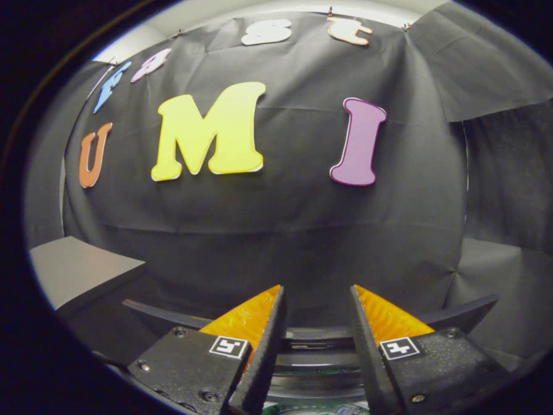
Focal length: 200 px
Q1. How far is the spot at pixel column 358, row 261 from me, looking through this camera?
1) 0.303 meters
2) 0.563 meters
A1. 2)

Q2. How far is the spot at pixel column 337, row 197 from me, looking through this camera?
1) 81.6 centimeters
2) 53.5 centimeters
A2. 2)

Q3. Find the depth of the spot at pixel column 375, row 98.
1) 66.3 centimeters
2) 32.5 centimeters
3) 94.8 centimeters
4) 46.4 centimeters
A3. 4)

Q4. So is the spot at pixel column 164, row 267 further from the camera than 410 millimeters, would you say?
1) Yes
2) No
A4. 1)

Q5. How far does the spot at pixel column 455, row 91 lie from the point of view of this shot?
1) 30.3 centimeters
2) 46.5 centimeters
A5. 1)

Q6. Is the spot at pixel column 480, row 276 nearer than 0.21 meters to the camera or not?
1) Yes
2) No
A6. 2)

